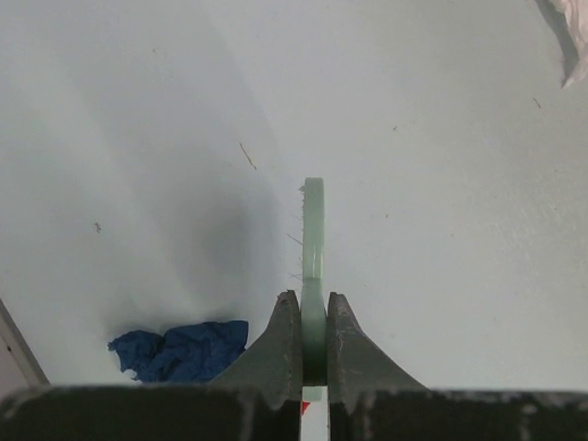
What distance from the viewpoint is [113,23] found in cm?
37.9

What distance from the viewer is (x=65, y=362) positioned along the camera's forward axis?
0.39 meters

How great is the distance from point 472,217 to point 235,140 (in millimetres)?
203

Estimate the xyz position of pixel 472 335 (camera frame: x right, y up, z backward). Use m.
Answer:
(0.147, -0.095, -0.359)

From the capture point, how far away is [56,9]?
38.2 centimetres

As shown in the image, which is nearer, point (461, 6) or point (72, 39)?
point (461, 6)

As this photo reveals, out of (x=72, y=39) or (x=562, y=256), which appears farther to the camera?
(x=72, y=39)

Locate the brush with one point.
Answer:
(314,232)

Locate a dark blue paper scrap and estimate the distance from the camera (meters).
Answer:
(184, 350), 0.355 meters

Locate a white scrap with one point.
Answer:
(580, 3)

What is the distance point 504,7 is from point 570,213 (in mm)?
174

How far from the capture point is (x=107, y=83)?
0.38 meters

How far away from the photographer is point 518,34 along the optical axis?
1.161ft

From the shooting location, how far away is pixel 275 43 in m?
0.37

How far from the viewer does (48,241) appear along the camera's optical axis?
38.5 cm

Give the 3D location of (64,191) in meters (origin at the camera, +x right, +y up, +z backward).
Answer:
(-0.190, 0.024, -0.384)

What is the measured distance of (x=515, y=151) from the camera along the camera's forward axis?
13.97 inches

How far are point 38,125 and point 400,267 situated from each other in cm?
32.0

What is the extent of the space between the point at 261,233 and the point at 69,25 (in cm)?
22.9
